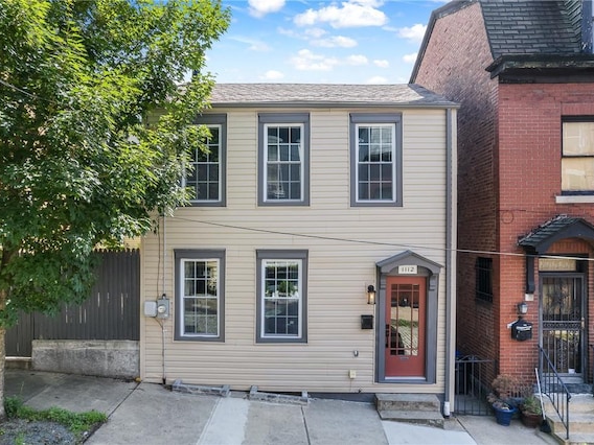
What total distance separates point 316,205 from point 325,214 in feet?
0.89

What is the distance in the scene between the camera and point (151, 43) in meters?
6.59

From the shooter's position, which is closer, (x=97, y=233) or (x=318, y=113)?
(x=97, y=233)

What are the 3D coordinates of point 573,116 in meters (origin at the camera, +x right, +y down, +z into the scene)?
(5.56, -2.13, 7.87)

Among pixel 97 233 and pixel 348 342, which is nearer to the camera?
pixel 97 233

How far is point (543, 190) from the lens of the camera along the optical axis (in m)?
7.83

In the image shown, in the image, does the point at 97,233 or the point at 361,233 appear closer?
the point at 97,233

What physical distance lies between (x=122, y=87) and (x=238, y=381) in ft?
19.1

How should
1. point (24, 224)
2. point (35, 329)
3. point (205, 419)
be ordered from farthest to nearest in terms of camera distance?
point (35, 329), point (205, 419), point (24, 224)

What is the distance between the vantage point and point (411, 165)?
792 centimetres

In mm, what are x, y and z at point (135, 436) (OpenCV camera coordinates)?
(-2457, 3251, 5861)

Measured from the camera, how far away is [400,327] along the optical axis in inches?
315

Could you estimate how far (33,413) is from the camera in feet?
19.6

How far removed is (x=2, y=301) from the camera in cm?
572

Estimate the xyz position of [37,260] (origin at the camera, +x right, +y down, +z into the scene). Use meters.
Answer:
(-3.75, 0.55, 5.55)

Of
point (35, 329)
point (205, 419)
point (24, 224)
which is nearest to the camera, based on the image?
point (24, 224)

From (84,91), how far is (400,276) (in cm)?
635

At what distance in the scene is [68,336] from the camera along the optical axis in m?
7.76

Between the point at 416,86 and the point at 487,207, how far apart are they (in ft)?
11.6

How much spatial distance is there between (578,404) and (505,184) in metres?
4.40

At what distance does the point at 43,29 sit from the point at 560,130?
9023mm

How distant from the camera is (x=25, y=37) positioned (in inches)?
193

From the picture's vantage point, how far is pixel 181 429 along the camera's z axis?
6.19 meters
